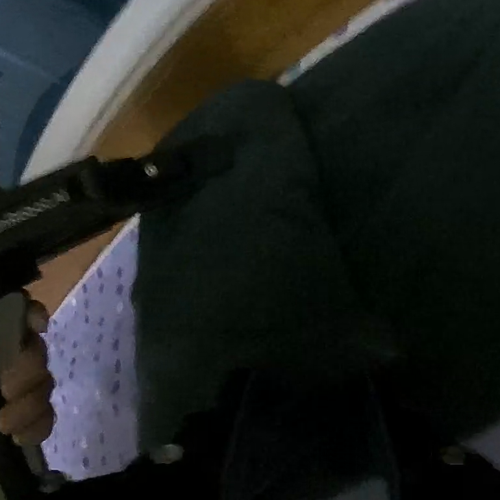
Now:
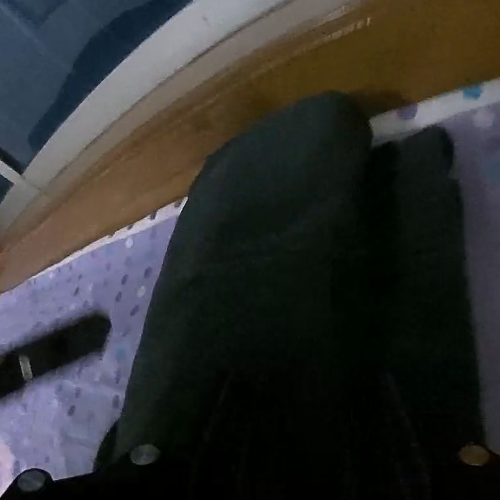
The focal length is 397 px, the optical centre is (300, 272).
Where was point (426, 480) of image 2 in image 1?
on the gripper
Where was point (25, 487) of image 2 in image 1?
on the gripper
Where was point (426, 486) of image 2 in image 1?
on the gripper
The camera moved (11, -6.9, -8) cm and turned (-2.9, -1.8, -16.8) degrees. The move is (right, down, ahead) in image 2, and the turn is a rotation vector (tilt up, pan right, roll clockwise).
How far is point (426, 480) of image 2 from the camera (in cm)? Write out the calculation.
Match in image 1: it moves with the camera, so can't triangulate
Depth by eye ≈ 7.3 cm
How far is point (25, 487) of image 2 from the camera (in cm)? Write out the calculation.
Match in image 1: it moves with the camera, so can't triangulate
Depth by eye ≈ 6.1 cm
